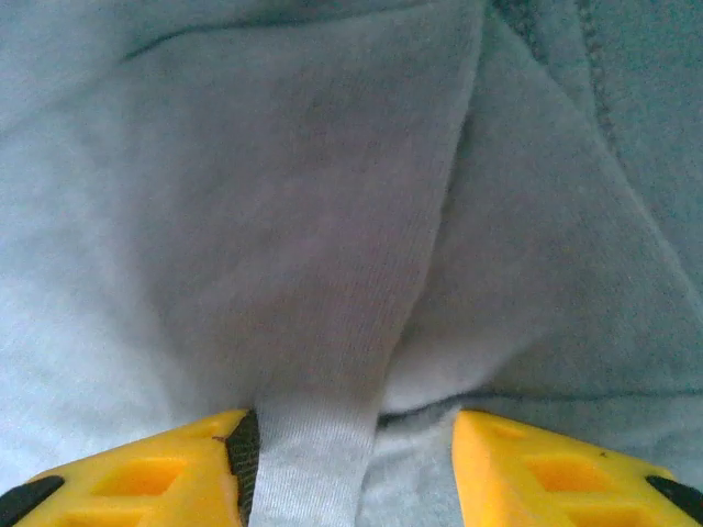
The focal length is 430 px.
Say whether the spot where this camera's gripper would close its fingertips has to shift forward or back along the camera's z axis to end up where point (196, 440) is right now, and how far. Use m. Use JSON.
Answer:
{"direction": "back", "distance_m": 0.017}

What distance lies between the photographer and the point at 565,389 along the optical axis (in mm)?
84

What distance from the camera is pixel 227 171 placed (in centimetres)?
7.3

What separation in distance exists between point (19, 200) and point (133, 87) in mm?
36

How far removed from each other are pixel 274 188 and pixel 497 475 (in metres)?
0.06

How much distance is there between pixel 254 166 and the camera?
7.2 centimetres

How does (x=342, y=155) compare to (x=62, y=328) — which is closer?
(x=342, y=155)

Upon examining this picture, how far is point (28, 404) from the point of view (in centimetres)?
11.4

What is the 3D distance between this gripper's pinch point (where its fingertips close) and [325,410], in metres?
0.008

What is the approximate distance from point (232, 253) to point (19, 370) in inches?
2.85

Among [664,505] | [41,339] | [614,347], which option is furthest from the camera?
[41,339]

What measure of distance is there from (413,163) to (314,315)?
35 millimetres

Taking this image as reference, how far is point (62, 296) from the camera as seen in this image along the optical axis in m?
0.09

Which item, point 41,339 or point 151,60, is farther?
point 41,339

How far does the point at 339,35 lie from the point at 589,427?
3.42 inches

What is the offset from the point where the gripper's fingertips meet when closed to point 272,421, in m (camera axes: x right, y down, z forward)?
(-0.018, -0.001, 0.003)

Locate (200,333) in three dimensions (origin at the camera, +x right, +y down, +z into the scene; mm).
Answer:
(-32, 14, 91)

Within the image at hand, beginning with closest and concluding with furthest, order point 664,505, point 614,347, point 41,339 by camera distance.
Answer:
point 664,505 < point 614,347 < point 41,339

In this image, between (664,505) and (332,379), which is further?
(332,379)

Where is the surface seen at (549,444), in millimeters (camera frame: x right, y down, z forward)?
(34, 30, 74)

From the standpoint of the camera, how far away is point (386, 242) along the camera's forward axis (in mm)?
75

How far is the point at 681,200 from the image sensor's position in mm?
64

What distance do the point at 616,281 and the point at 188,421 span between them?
0.10m

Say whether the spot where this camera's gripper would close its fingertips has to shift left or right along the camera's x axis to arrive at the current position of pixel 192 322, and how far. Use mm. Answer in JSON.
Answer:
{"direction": "left", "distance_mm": 34}

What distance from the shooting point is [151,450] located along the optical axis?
0.239 feet

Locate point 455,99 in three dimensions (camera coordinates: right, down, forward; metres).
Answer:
(0.015, -0.025, 0.062)

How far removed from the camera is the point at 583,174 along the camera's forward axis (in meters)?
0.07
